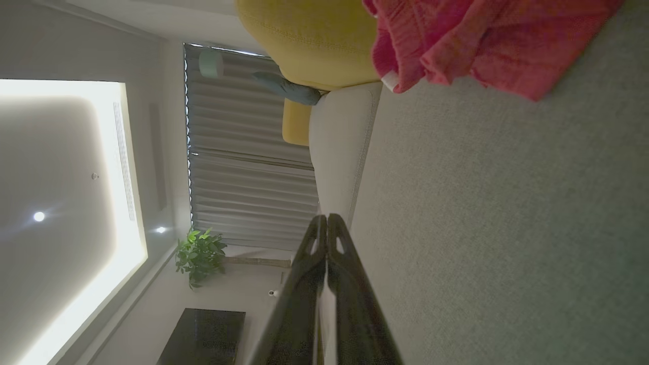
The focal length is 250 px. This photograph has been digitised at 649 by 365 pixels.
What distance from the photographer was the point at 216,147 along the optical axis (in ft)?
12.366

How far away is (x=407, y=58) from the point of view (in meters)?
0.134

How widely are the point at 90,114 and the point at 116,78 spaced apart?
569 millimetres

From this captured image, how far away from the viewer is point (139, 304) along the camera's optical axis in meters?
2.884

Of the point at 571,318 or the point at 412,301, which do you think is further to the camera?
the point at 412,301

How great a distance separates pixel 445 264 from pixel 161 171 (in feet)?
13.502

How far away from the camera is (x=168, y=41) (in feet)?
10.107

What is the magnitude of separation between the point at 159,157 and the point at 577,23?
413.1 centimetres

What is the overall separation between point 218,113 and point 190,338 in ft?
9.511

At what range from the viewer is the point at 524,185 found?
13.3 cm

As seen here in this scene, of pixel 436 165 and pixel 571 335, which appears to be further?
pixel 436 165

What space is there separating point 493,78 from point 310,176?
3866 mm

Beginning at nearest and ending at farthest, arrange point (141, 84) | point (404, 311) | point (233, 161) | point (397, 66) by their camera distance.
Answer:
1. point (397, 66)
2. point (404, 311)
3. point (141, 84)
4. point (233, 161)

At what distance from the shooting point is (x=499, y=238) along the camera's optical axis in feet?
0.479

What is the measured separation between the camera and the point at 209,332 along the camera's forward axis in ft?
8.741

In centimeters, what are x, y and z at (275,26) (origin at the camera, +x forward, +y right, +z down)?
(47.7, -9.6, -34.2)

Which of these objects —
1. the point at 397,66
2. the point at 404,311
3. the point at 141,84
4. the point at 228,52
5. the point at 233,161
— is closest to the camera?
the point at 397,66

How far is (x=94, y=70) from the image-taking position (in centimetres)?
219.8

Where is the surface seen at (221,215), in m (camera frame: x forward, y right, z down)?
(4.165, -1.725, 0.209)

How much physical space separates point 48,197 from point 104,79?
1332mm

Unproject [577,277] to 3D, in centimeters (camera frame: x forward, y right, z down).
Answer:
(10.8, 11.4, 3.4)

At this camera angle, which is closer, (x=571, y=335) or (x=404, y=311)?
(x=571, y=335)

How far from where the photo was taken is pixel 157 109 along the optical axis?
10.676 feet
